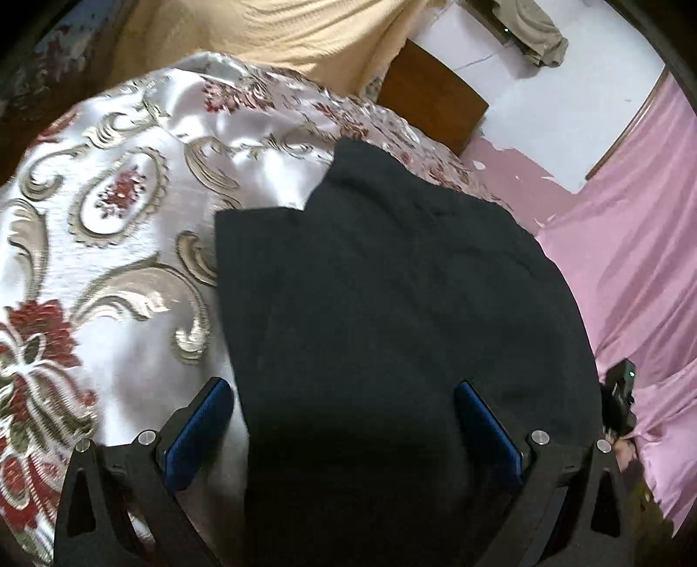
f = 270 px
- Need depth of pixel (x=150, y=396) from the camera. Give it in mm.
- 72 millimetres
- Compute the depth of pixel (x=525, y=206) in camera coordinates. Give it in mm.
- 1054 millimetres
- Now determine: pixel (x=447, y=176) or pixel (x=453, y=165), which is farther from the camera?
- pixel (x=453, y=165)
